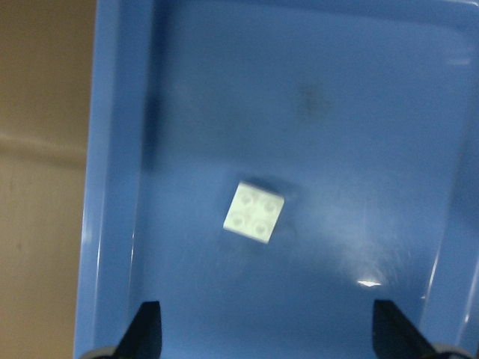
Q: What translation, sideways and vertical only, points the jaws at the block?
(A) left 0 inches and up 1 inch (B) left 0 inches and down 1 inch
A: (A) left 0 inches and up 1 inch
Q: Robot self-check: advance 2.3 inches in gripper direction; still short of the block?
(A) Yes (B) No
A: (A) Yes
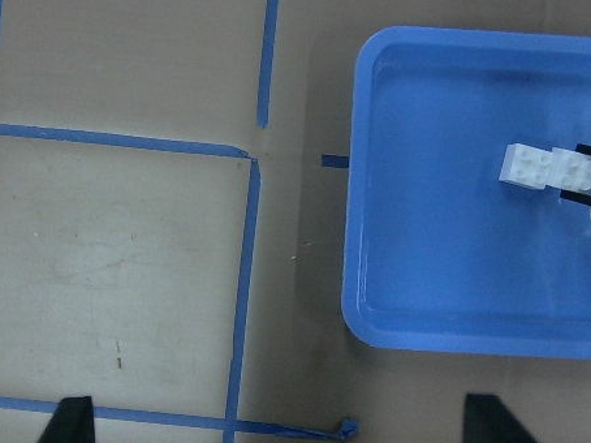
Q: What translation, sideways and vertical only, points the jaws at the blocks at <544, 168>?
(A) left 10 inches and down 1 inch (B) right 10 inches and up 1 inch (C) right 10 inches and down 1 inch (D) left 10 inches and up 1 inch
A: (B) right 10 inches and up 1 inch
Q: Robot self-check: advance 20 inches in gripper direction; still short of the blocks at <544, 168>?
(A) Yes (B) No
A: (B) No
